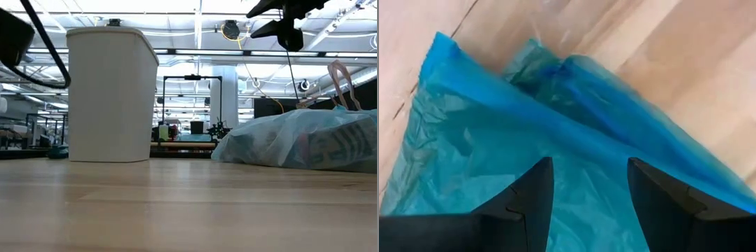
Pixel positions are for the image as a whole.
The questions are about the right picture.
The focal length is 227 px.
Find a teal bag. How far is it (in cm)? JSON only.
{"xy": [522, 154], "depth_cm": 14.3}
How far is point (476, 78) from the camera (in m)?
0.12
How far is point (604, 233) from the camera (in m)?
0.17
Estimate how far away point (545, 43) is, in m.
0.12
